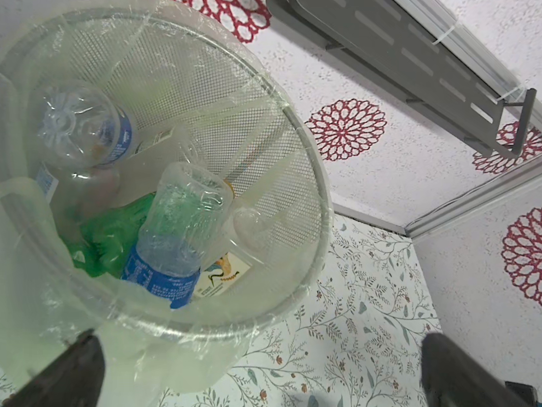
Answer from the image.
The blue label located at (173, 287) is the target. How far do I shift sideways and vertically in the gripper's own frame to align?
Left: 0.077 m / down: 0.115 m.

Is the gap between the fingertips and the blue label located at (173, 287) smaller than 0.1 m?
No.

